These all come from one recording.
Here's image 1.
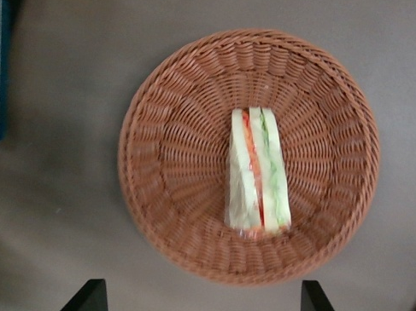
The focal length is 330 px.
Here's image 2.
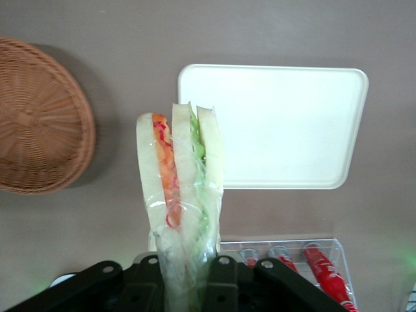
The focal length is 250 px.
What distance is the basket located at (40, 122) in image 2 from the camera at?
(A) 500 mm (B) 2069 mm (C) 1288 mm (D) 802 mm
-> (A) 500 mm
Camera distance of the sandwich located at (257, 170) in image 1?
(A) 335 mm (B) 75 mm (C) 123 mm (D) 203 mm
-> (A) 335 mm
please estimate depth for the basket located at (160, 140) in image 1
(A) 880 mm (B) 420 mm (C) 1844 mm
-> (B) 420 mm
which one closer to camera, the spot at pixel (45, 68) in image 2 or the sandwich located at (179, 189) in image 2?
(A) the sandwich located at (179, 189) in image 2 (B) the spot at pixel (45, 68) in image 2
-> (A) the sandwich located at (179, 189) in image 2
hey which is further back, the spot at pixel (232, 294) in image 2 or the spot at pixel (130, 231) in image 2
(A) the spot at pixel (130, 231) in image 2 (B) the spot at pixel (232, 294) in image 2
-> (A) the spot at pixel (130, 231) in image 2
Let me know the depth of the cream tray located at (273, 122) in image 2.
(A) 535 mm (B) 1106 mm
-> (A) 535 mm
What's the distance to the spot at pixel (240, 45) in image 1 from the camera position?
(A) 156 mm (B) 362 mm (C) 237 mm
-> (B) 362 mm
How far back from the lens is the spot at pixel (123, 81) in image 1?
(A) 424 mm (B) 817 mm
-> (A) 424 mm
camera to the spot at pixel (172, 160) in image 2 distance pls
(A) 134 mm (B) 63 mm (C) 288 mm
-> (A) 134 mm
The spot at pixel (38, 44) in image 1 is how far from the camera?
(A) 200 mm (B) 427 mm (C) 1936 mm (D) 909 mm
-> (B) 427 mm
